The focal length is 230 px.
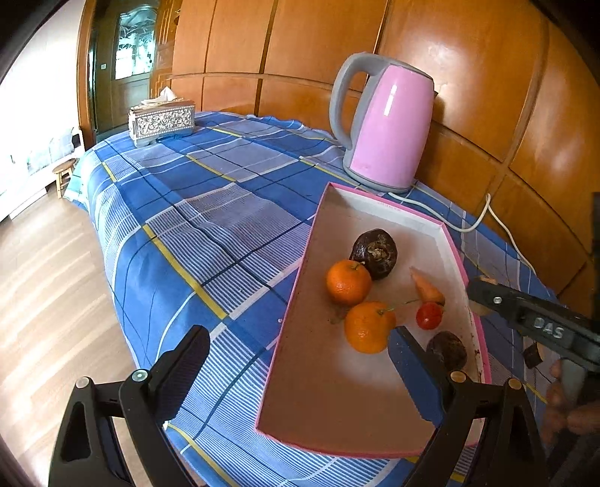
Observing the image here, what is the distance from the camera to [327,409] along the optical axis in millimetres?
134

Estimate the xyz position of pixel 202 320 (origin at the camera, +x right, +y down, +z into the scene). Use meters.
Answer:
(-0.077, 0.048, 0.170)

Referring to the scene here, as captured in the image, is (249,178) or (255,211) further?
(249,178)

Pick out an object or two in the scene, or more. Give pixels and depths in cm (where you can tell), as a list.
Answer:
- tissue box (161, 122): 40.9 cm
- pink kettle (386, 127): 31.3 cm
- pink-rimmed tray (300, 285)
- small carrot (428, 289): 21.1 cm
- cherry tomato (429, 315): 18.0 cm

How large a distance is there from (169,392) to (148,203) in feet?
0.92

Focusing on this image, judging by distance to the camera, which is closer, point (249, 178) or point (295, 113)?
point (249, 178)

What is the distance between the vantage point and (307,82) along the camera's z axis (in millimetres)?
532

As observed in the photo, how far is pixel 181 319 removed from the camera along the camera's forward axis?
171 millimetres

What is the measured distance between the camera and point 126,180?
0.965ft

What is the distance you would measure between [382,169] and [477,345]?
0.31 meters

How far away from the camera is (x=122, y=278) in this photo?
0.21 m

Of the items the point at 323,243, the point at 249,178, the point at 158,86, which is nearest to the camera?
the point at 323,243

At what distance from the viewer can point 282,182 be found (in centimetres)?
35.0

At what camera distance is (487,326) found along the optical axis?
0.21 meters

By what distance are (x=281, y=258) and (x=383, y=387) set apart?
15.1 centimetres

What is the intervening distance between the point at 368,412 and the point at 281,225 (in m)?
0.21

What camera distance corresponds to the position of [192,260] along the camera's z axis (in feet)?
0.68

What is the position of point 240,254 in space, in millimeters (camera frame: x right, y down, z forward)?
(-57, -7, 222)
